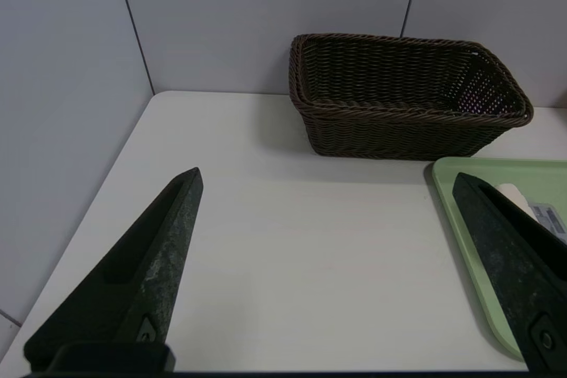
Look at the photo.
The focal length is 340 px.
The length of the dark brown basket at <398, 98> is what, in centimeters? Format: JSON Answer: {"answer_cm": 29.4}
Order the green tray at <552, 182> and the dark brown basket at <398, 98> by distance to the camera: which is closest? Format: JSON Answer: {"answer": "green tray"}
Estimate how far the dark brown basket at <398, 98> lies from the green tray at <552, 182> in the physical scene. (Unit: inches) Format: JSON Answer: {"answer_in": 10.0}
